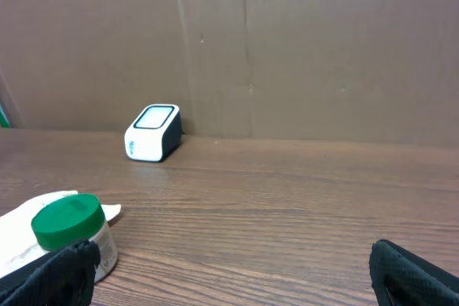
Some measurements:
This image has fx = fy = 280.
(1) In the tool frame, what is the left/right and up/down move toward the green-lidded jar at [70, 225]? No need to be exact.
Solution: 169 mm left, 109 mm down
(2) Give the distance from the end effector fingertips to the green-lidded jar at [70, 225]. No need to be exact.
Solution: 248 mm
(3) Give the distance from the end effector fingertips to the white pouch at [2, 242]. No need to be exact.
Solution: 376 mm
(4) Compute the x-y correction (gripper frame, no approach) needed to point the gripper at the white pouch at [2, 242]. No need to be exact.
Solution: 286 mm left, 165 mm down
